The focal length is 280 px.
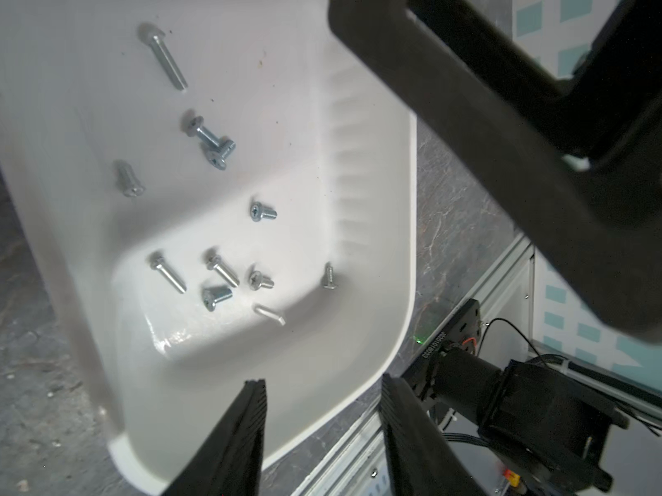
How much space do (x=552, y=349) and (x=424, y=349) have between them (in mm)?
397

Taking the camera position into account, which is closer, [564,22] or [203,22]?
[203,22]

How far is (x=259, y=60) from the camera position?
15.2 cm

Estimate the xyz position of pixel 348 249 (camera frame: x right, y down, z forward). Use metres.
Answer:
(0.012, 0.001, 0.207)

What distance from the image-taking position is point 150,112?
12.5 centimetres

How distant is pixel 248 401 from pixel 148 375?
10.6cm

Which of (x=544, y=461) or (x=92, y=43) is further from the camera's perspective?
(x=544, y=461)

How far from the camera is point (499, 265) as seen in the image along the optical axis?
16.83 inches

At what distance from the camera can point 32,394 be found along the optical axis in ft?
0.399

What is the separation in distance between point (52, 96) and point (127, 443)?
12.8 cm

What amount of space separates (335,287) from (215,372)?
97mm

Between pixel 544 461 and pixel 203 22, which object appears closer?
pixel 203 22

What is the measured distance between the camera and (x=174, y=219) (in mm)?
140

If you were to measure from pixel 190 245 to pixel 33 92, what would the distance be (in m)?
0.082

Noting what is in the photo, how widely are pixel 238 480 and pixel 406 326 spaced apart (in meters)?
0.131

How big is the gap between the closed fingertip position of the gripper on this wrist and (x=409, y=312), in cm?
10.1

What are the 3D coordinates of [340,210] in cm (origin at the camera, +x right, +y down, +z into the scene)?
(0.7, -2.6, 20.4)

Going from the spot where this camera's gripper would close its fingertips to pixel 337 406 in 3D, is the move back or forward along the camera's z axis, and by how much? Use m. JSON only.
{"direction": "forward", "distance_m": 0.059}

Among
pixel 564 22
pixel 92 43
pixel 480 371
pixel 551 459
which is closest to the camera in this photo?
pixel 92 43

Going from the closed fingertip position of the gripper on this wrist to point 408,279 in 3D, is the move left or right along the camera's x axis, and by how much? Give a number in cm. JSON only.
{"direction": "right", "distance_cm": 5.2}

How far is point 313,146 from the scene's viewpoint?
0.604ft

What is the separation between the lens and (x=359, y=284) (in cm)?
20.5

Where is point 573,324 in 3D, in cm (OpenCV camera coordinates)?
(43.0, 12.8, 51.5)

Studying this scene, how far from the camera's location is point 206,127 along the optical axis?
5.57 inches

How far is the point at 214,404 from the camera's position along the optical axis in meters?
0.153

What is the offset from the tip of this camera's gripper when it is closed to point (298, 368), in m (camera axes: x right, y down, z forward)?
(-0.017, 0.023, 0.079)

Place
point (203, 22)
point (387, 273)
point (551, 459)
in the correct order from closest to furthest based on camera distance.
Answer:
point (203, 22), point (387, 273), point (551, 459)
